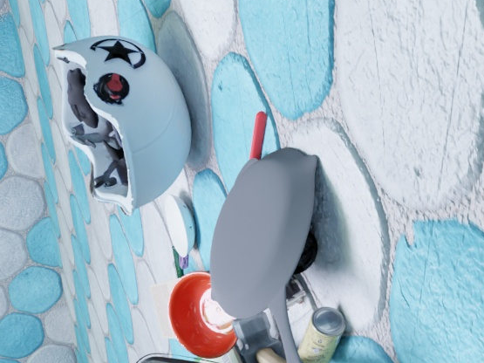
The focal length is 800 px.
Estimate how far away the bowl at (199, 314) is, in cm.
117.5
